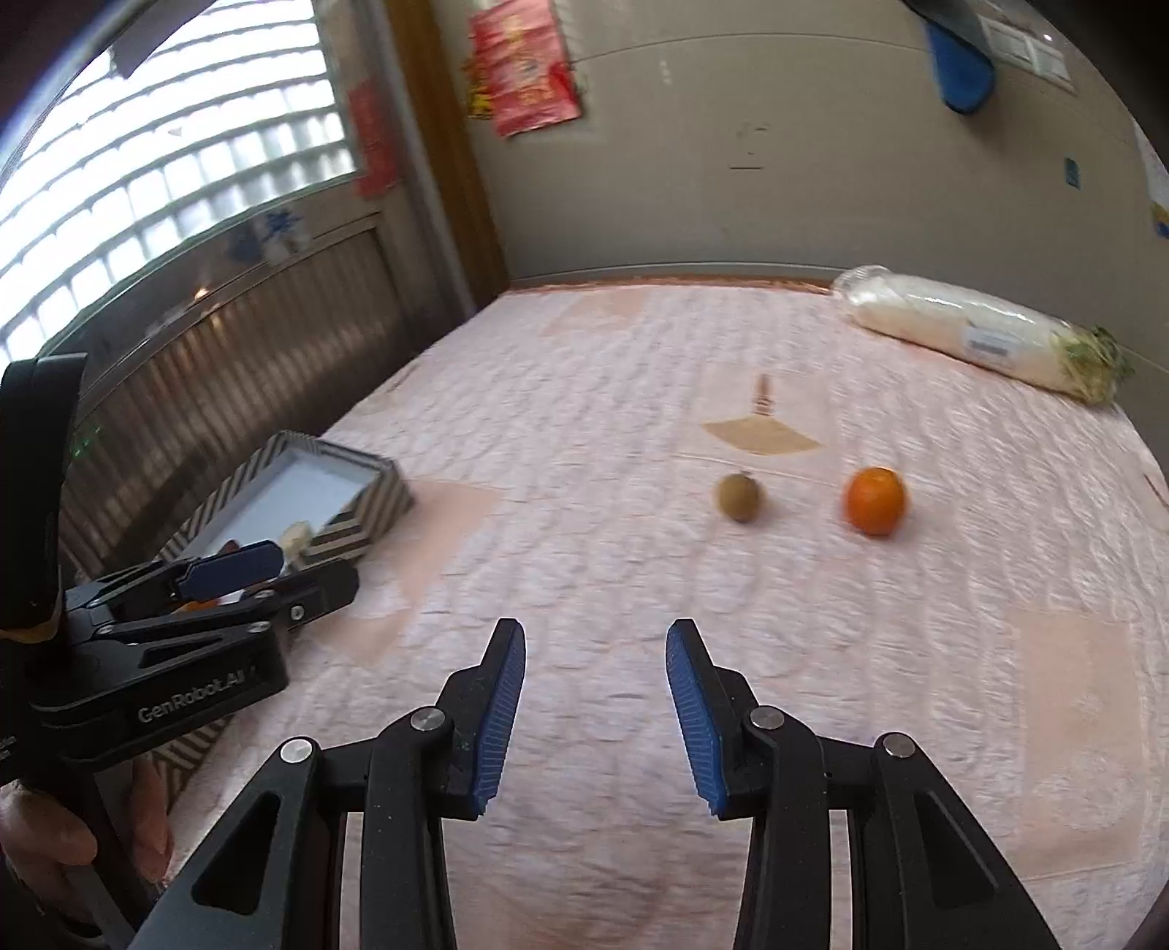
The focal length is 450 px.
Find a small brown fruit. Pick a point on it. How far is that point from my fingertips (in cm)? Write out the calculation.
Where the fingertips would meet: at (590, 642), depth ≈ 12.9 cm
Small brown fruit: at (740, 498), depth ≈ 21.1 cm
Ahead = object depth - fingertip depth = 21.1 - 12.9 = 8.2 cm
Right of the fingertips ≈ 7.4 cm
Down from the fingertips ≈ -4.6 cm
Distance = √(ahead² + right² + down²) = √(8.2² + 7.4² + (-4.6)²) = 12.0 cm
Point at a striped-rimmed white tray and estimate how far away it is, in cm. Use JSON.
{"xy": [381, 505], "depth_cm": 26.3}
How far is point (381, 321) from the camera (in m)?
0.609
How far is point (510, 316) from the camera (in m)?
0.557
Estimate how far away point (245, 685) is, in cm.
8.8
